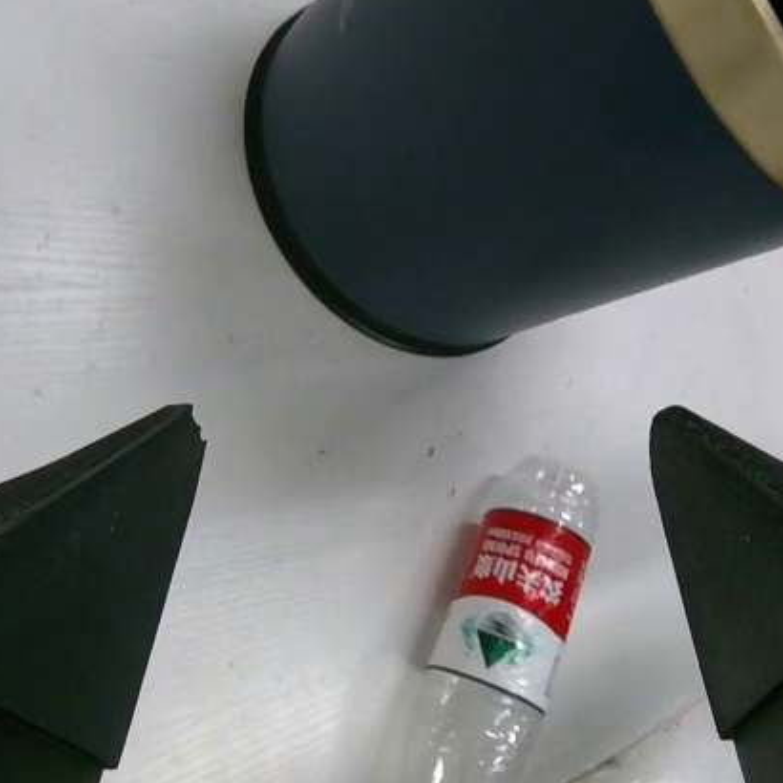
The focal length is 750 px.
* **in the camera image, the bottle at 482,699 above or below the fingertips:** below
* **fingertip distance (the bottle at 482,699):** 0.28 meters
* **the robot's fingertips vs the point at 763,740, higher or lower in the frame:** higher
